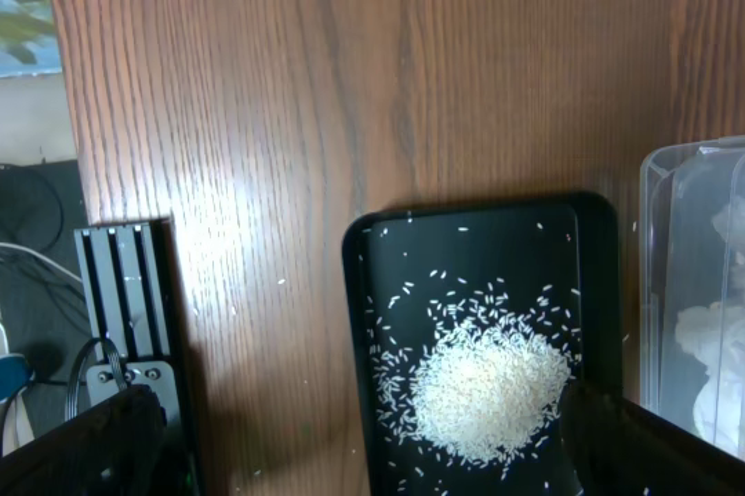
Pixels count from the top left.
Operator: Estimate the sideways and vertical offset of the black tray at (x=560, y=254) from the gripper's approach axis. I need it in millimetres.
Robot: 158 millimetres to the right, 83 millimetres down.
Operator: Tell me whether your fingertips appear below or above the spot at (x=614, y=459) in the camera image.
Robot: Above.
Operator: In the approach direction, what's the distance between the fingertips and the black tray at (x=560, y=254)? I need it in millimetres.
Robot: Approx. 236 millimetres.
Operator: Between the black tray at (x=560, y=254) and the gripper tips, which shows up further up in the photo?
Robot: The black tray at (x=560, y=254).
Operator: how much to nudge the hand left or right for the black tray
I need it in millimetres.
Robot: 158 millimetres to the right.
